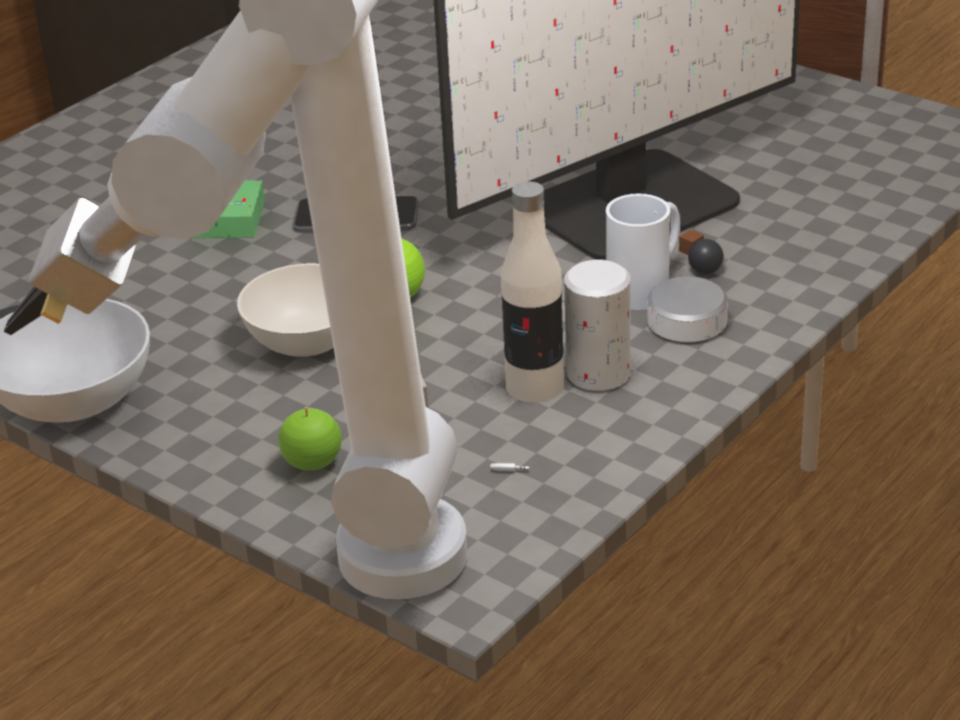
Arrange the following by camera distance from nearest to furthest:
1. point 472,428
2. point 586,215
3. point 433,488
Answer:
point 433,488, point 472,428, point 586,215

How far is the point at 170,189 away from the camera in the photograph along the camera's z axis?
1.422 meters

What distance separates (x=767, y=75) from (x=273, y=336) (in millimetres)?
716

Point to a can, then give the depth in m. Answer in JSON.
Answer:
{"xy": [597, 325], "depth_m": 1.889}

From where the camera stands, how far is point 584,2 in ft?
6.738

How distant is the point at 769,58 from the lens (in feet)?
7.446

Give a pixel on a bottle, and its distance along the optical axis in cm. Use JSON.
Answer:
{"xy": [532, 303], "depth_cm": 186.1}

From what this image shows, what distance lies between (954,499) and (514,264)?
5.164 feet

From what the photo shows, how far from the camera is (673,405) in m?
1.914

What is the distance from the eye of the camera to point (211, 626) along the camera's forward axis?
9.890 feet

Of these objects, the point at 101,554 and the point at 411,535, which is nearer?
the point at 411,535

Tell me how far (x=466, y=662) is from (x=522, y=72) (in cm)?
70.5

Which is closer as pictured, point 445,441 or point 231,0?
point 445,441

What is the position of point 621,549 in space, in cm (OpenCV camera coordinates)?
(23.3, 31.2, 312.2)

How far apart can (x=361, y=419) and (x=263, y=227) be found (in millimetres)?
686

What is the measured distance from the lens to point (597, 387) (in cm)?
193.2

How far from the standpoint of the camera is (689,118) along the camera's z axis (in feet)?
7.329

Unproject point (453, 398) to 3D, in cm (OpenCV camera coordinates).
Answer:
(-2.7, 3.9, 194.1)

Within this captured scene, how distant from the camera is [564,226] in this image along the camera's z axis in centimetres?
219.5
